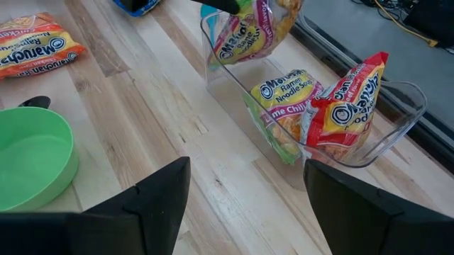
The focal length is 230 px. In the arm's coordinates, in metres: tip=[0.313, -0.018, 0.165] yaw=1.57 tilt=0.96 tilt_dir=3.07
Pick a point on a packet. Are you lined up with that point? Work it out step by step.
Packet: pixel (38, 47)
Going straight down, the gripper lands at: (219, 235)
Error right in the picture ≈ -0.276 m
Error up in the picture ≈ 0.241 m
Picture right, in the arm's axes = (cos(yaw), sin(yaw)) = (cos(1.57), sin(1.57)) = (0.001, 1.000)
Picture up, in the arm's axes = (-sin(yaw), cos(yaw)) = (-1.000, 0.001)
Move = error right · picture right + error up · picture up = -0.276 · (0.001, 1.000) + 0.241 · (-1.000, 0.001) = (-0.241, -0.276) m
Goal = tip + move = (0.313, -0.018) + (-0.241, -0.276) = (0.072, -0.294) m
Distance to move = √((-0.241)² + (-0.276)²) = 0.366 m
Lined up (within 0.02 m)? 0.366 ≥ 0.02, so no
